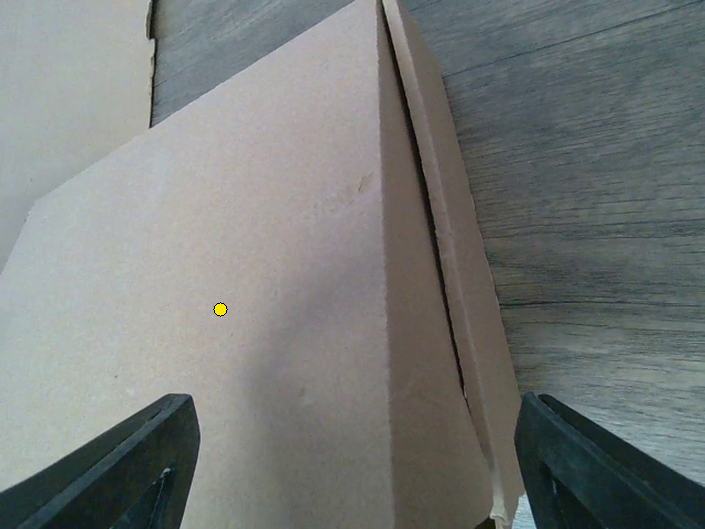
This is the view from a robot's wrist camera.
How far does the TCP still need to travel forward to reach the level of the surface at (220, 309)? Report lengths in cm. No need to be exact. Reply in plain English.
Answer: Around 5 cm to go.
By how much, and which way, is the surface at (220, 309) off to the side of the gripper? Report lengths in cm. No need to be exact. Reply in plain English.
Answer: Estimate: 4 cm left.
